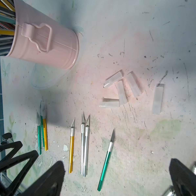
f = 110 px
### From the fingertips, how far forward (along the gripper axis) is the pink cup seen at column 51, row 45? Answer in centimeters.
16.4

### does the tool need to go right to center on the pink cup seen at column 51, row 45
Nope.

